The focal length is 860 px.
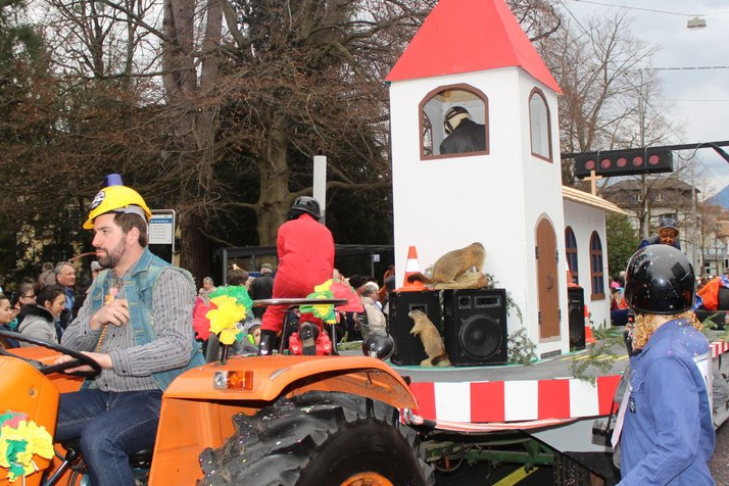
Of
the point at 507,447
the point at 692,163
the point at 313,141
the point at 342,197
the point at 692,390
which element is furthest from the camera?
the point at 692,163

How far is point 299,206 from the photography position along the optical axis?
244 inches

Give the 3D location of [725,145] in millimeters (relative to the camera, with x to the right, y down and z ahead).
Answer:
(4521, -1227, 10990)

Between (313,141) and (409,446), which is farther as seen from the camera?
(313,141)

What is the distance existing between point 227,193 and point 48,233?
5.03 m

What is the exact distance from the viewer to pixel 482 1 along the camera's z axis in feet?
25.7

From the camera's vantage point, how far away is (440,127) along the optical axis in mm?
8277

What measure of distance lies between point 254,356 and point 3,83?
20403 millimetres

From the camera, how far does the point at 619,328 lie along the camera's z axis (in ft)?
30.9

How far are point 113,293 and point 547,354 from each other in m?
4.49

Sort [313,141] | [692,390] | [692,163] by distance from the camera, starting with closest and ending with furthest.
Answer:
[692,390], [313,141], [692,163]

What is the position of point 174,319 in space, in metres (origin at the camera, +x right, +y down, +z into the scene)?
(-0.73, 0.29, 3.31)

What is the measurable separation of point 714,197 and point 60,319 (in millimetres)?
57034

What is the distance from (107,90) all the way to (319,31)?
492 cm

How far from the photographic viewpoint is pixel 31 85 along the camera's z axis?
20.3m

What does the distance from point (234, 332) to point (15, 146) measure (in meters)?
18.4

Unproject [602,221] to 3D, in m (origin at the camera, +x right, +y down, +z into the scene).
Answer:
(3.23, -0.30, 11.84)

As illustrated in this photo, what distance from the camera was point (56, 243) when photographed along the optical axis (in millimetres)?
23047

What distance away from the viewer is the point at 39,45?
15226 mm

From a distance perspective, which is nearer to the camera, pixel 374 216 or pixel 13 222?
pixel 13 222

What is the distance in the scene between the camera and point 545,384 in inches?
203

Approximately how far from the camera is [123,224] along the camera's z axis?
11.2 ft

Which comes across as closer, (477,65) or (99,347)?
(99,347)
